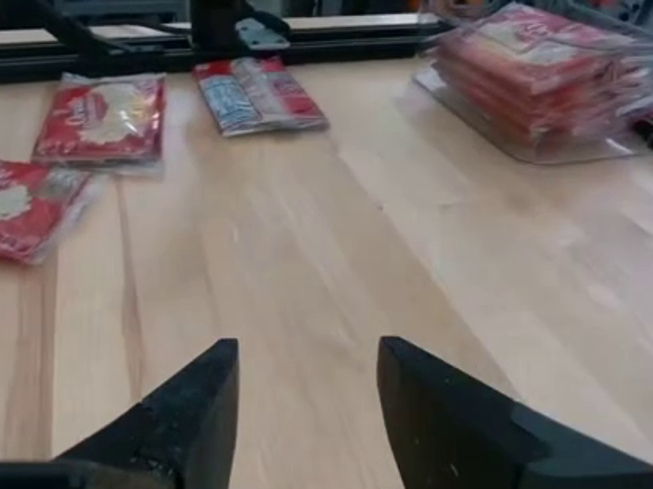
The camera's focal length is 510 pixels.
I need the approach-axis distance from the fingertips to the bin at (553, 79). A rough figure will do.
14in forward.
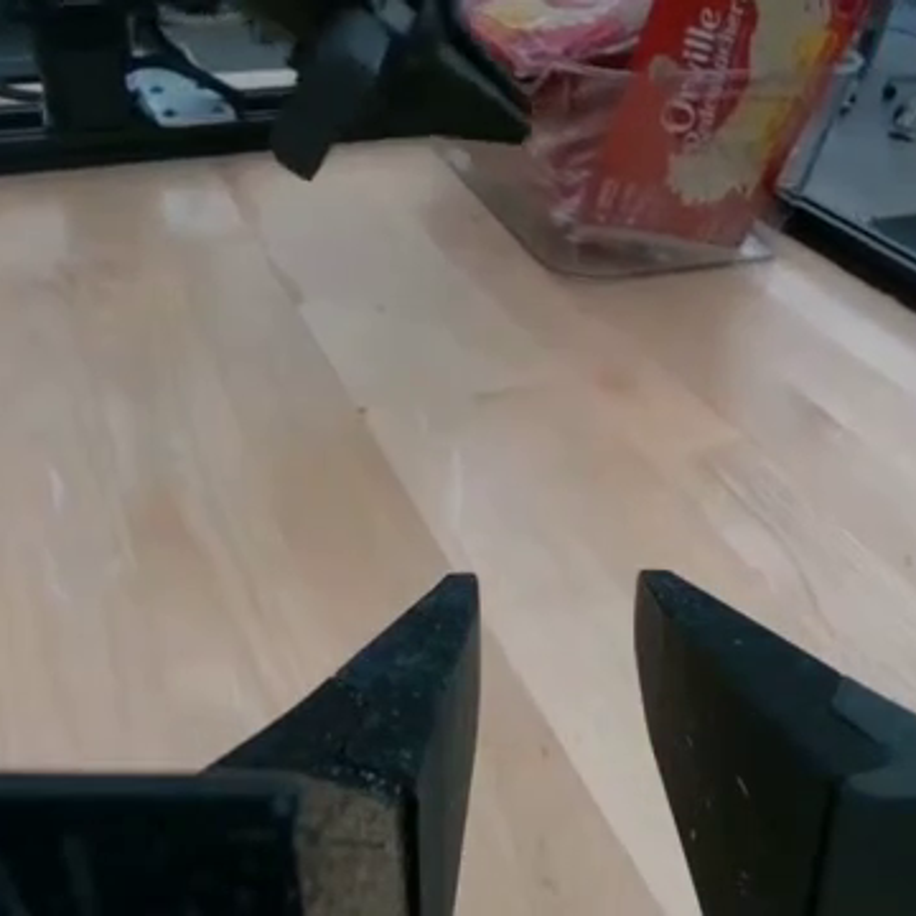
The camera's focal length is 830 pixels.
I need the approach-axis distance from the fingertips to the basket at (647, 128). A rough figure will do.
12in forward.
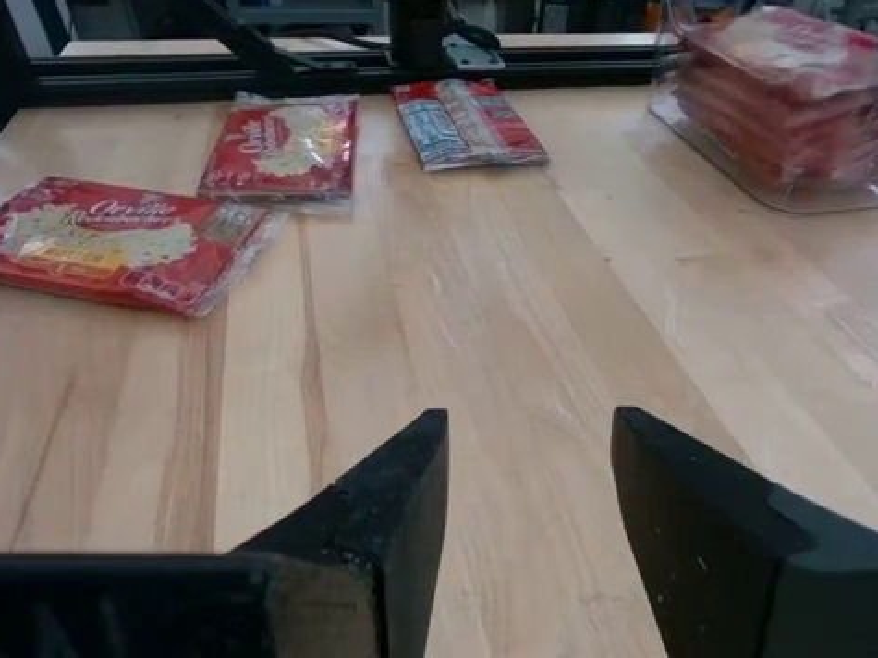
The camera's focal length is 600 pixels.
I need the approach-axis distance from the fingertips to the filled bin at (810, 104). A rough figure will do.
14in forward.
